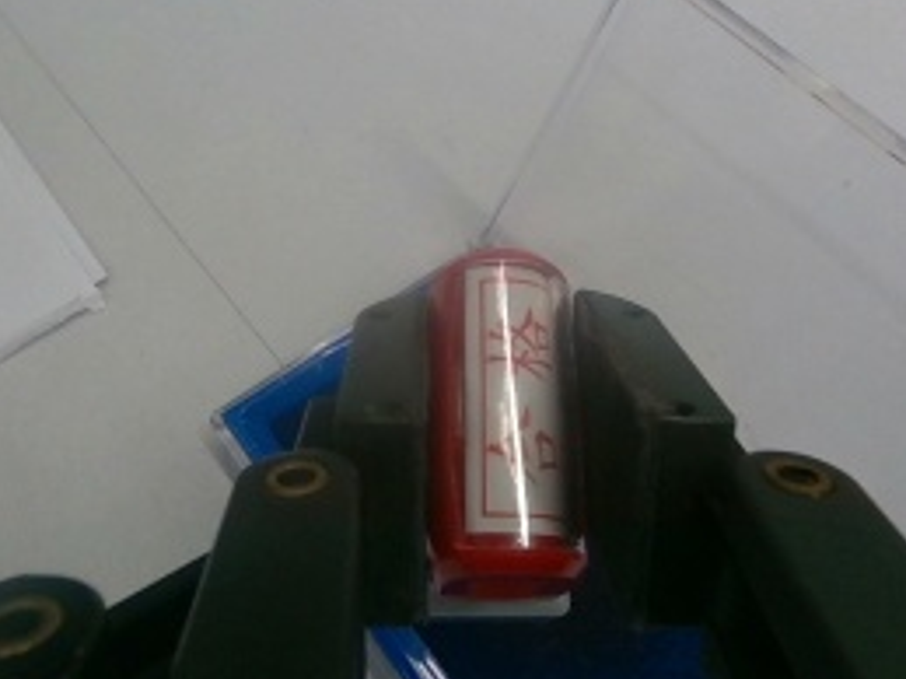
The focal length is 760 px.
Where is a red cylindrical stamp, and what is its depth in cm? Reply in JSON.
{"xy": [501, 533], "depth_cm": 8.4}
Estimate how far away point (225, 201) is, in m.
0.231
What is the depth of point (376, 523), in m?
0.076
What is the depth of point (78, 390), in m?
0.199
